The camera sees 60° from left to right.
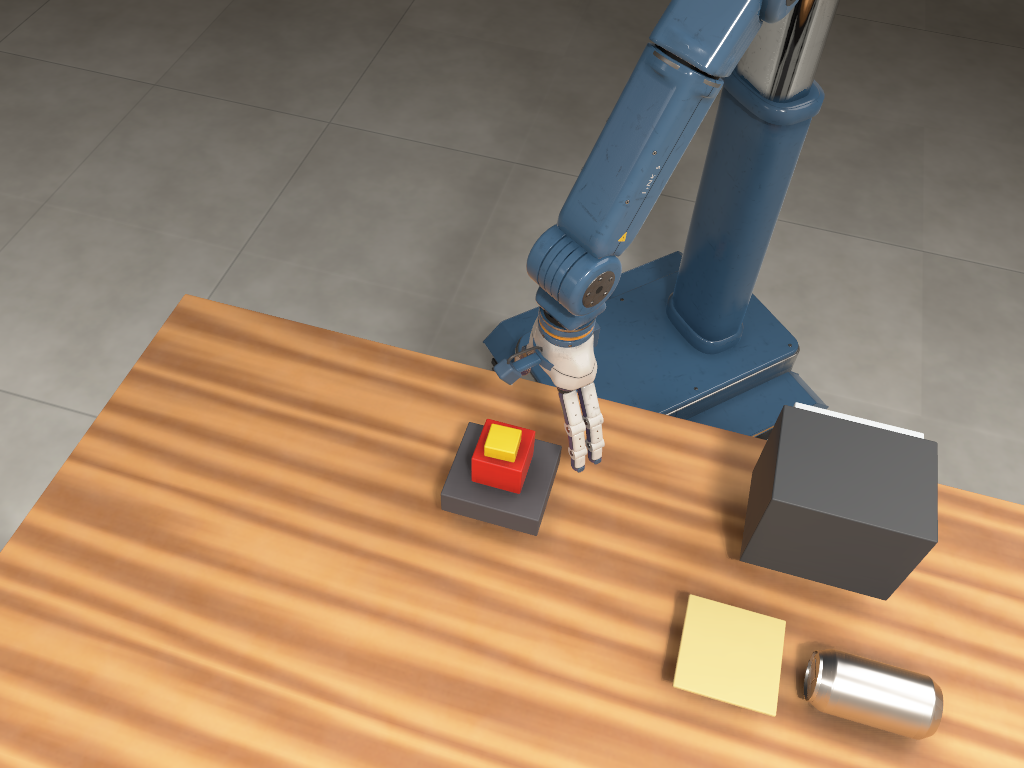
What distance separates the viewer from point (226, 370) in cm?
124.4

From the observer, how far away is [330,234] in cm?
247.8

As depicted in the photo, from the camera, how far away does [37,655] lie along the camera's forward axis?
3.254ft

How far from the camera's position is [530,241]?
249.1 centimetres

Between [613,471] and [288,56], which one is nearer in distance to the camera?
[613,471]

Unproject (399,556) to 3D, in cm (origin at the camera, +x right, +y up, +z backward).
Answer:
(-13.6, -20.8, -108.1)

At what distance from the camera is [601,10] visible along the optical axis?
323.9cm

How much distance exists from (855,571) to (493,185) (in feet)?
6.126

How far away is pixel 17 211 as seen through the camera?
248.8 centimetres

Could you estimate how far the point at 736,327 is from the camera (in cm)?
188.0

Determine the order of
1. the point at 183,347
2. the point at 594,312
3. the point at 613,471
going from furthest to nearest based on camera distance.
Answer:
the point at 183,347, the point at 613,471, the point at 594,312

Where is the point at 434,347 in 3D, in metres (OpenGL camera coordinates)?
(-0.194, 0.092, -2.244)

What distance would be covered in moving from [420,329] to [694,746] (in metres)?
1.485

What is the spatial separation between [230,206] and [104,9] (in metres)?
1.178

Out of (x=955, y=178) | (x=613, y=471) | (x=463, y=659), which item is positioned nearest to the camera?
(x=463, y=659)

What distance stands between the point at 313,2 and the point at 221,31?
0.352 metres

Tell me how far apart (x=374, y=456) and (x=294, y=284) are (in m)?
1.304

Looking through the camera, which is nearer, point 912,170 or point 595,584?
point 595,584

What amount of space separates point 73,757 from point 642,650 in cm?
61.7

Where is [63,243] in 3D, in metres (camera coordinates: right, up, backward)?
(-1.212, 0.380, -2.419)

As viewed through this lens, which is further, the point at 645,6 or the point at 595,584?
the point at 645,6

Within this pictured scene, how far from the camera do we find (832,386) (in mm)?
2215

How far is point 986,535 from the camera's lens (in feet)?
3.704
